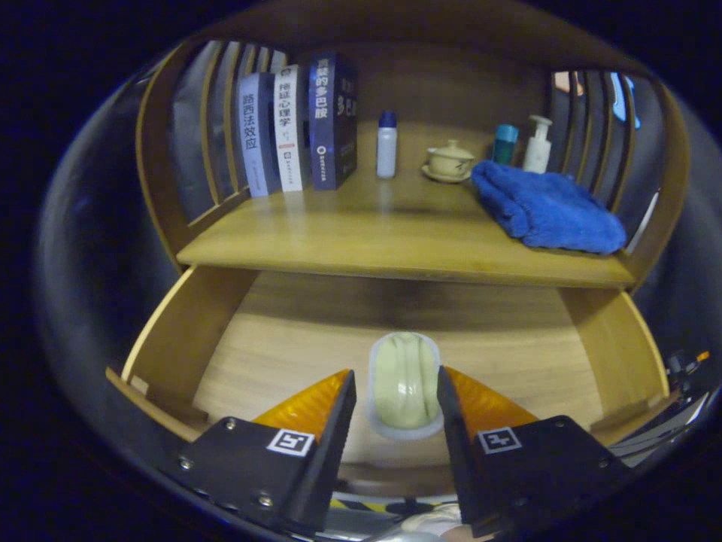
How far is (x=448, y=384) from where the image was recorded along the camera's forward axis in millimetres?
114

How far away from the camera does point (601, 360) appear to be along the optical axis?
17.4cm

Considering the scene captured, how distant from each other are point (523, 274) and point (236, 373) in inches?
12.71

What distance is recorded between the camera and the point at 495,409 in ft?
0.263

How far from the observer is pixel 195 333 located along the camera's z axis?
233mm

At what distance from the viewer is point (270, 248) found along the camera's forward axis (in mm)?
222

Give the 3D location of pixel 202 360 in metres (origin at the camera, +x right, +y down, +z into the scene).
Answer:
(-0.201, 0.119, 0.238)

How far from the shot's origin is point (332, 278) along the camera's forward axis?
36.0cm

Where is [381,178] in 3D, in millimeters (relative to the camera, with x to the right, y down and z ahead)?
(30, -178, 384)

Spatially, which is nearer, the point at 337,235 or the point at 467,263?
the point at 467,263

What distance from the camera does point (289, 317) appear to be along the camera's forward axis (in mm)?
305

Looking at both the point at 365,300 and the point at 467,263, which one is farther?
the point at 365,300

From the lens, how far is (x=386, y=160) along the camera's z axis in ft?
1.170

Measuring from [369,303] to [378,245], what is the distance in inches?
4.86

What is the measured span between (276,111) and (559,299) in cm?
53.5

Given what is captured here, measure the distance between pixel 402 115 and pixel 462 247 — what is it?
0.356 metres

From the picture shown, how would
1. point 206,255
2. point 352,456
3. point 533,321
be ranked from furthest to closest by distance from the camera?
point 533,321
point 206,255
point 352,456

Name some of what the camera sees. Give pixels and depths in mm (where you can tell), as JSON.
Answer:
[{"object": "small white bottle", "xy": [386, 144], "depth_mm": 338}, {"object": "wooden drawer", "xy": [178, 340]}, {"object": "folded blue towel", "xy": [549, 210], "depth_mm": 185}, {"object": "teal bottle", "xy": [505, 142], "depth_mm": 305}, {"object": "saucer", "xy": [445, 179], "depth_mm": 351}, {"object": "countertop", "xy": [379, 241], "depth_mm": 225}]
